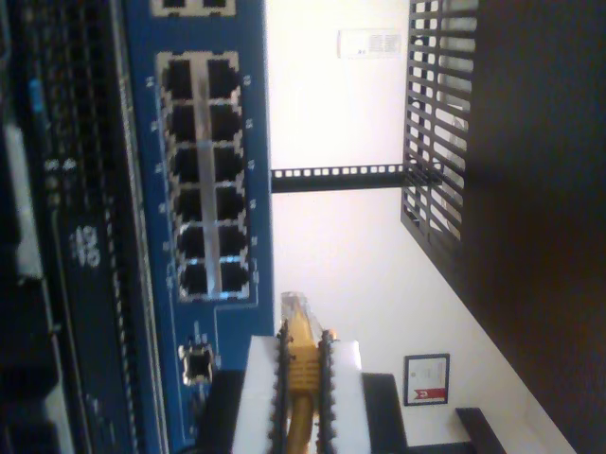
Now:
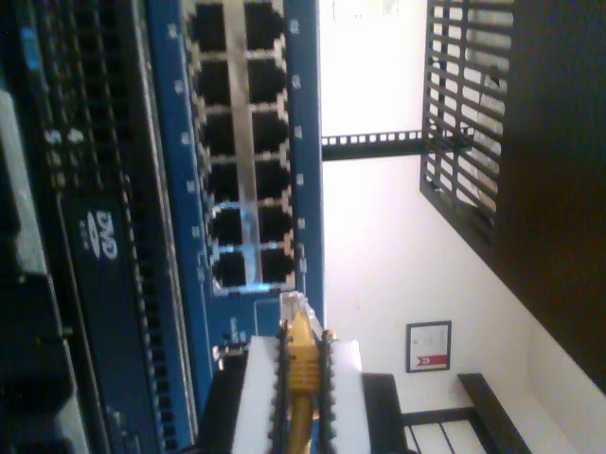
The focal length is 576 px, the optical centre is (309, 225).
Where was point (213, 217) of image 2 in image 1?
[180, 233]
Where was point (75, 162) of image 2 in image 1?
[68, 185]
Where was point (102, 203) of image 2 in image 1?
[89, 220]
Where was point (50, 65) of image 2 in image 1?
[52, 108]
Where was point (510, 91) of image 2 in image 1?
[471, 130]
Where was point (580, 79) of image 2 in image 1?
[525, 122]
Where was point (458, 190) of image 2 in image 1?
[431, 221]
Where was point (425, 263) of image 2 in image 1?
[423, 295]
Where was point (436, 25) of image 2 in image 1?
[415, 68]
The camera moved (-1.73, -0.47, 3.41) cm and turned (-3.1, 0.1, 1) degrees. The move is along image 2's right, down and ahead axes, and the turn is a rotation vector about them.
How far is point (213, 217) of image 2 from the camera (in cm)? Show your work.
In image 1: (180, 233)
Lens distortion: small
Without the rotation = (180, 233) rotated by (3.1, -0.1, -1) degrees = (179, 204)
Shift in x = 179 - 213 = -34 px
Pixels from centre = 179 - 309 = -130 px
Depth = (focal length · move right - pixels from centre · move ahead) / shift = (576 · (-1.73) - (-130) · 3.41) / (-34) = (-996.48 - (-443.3)) / (-34) = -553.18 / (-34) = 16.3 cm
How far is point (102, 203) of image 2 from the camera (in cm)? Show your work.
In image 1: (89, 220)
Lens distortion: small
Without the rotation = (89, 220) rotated by (3.1, -0.1, -1) degrees = (87, 193)
Shift in x = 87 - 102 = -15 px
Pixels from centre = 87 - 309 = -222 px
Depth = (focal length · move right - pixels from centre · move ahead) / shift = (576 · (-1.73) - (-222) · 3.41) / (-15) = (-996.48 - (-757.02)) / (-15) = -239.46 / (-15) = 16.0 cm
